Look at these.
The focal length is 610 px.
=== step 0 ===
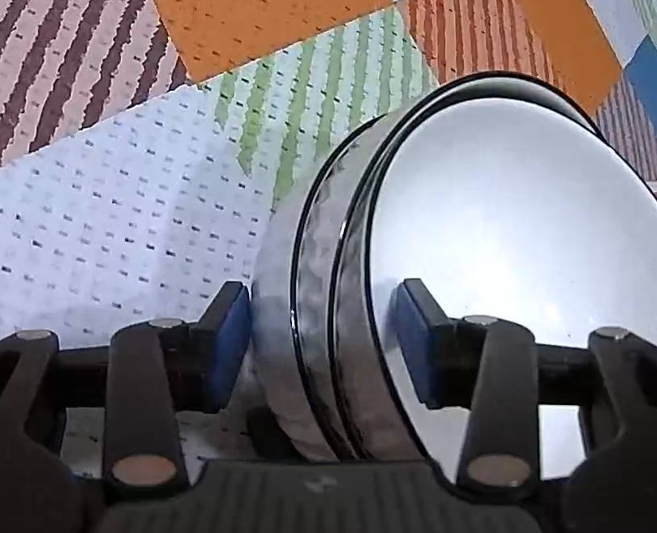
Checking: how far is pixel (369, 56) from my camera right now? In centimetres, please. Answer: I'd say 25.2 centimetres.
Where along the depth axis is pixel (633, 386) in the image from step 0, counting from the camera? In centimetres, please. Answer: Estimated at 7.7 centimetres.
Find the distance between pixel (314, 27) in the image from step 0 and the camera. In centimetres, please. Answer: The camera is 23.6 centimetres from pixel (314, 27) in the image from step 0.
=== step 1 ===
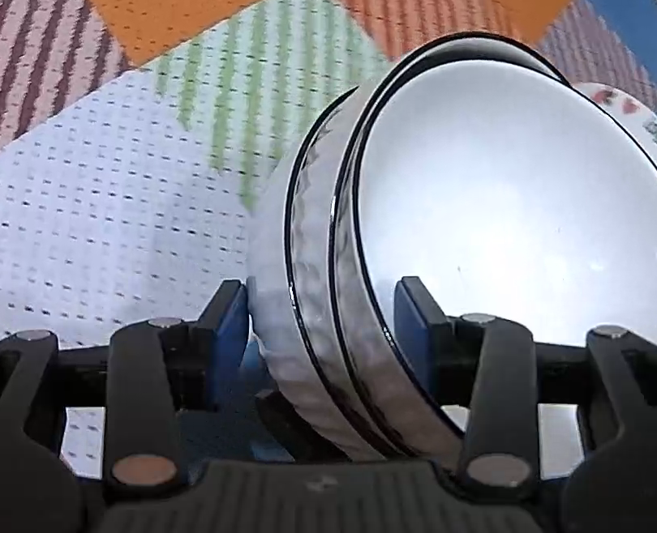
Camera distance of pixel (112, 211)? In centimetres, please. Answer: That's 22.5 centimetres.
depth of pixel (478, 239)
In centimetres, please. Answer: That's 16.7 centimetres.
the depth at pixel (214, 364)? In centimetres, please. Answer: 11.0 centimetres.
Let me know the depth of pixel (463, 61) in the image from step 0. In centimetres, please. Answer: It's about 29.4 centimetres away.
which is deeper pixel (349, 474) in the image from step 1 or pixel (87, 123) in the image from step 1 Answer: That would be pixel (87, 123) in the image from step 1.
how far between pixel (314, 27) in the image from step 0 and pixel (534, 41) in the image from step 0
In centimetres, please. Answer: 18.2 centimetres
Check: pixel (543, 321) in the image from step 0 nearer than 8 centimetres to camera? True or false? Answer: False.
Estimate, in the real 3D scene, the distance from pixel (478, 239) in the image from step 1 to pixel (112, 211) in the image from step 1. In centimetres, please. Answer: About 13.9 centimetres, straight-line.
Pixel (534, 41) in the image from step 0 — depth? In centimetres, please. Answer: Maybe 34.8 centimetres.
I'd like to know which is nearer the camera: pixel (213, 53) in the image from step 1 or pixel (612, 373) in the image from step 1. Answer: Pixel (612, 373) in the image from step 1 is in front.
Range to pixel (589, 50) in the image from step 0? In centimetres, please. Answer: Looks like 39.6 centimetres.
